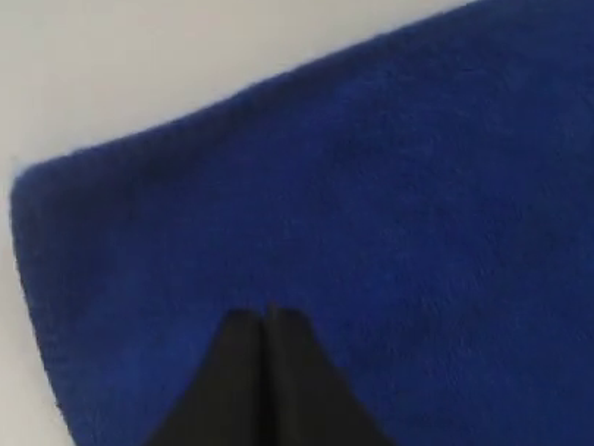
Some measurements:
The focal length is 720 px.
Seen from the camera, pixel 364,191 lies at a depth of 20 centimeters.
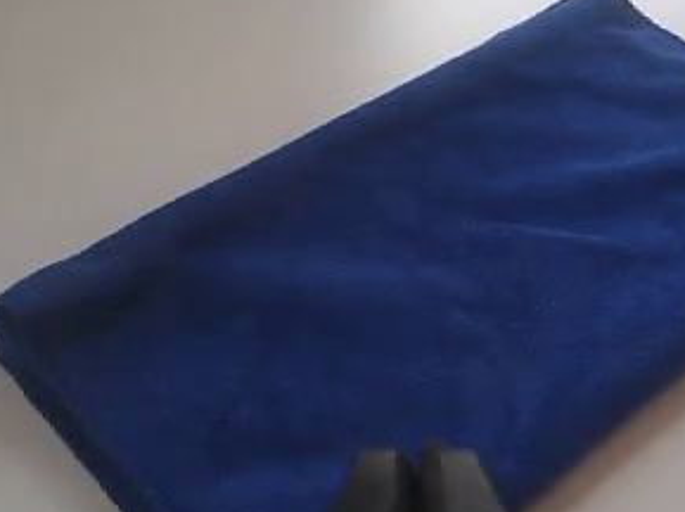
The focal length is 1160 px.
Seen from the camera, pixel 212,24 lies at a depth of 53 centimeters.
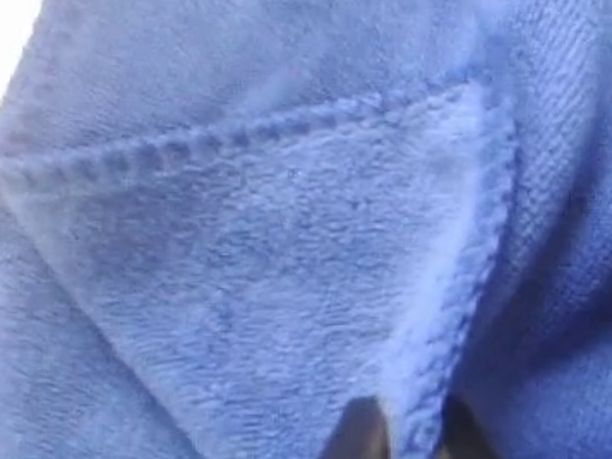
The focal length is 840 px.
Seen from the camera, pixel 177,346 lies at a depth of 13 centimeters.
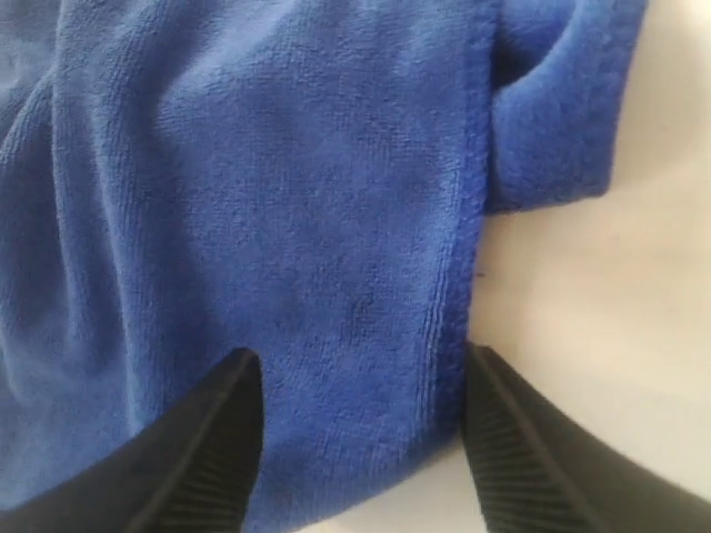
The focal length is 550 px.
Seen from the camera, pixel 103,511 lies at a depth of 6 centimeters.
